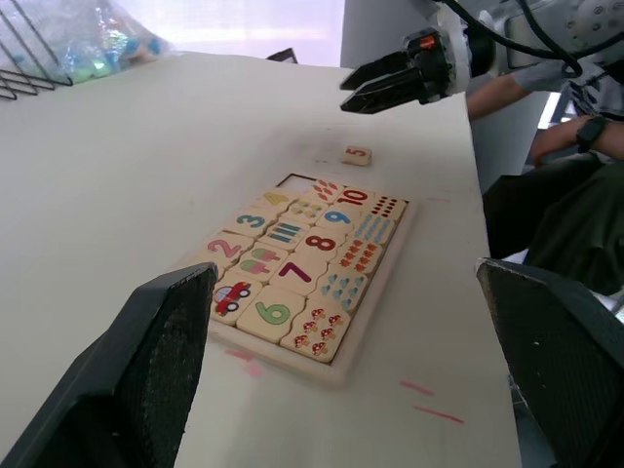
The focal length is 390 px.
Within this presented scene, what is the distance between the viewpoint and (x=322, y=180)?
35.0 centimetres

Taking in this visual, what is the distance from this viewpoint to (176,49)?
787mm

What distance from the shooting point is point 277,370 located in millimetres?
188

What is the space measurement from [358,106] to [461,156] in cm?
14.2

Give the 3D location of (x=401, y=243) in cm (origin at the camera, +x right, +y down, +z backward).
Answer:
(6.6, 0.8, -28.2)

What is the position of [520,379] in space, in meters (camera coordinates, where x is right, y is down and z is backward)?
(0.045, 0.032, -0.082)

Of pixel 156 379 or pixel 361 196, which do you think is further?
pixel 361 196

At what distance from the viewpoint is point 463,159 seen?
1.376ft

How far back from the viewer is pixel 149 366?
0.205 ft

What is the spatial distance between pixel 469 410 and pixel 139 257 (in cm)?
21.1

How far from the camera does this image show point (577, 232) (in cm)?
80.8

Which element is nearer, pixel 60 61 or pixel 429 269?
pixel 429 269

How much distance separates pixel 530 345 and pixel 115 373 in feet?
0.254

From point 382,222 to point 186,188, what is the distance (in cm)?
17.0

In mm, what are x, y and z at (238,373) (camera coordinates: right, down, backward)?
(-35, 68, -185)

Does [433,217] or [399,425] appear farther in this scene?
[433,217]

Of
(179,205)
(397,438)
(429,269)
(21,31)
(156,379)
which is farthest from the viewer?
(21,31)

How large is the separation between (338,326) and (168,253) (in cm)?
12.7

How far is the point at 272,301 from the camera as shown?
22.2 cm

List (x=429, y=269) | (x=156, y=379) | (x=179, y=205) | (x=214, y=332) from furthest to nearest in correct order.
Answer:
(x=179, y=205), (x=429, y=269), (x=214, y=332), (x=156, y=379)

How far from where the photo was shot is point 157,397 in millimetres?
65

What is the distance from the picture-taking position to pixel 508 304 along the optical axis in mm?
88

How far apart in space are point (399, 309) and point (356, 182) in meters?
0.162
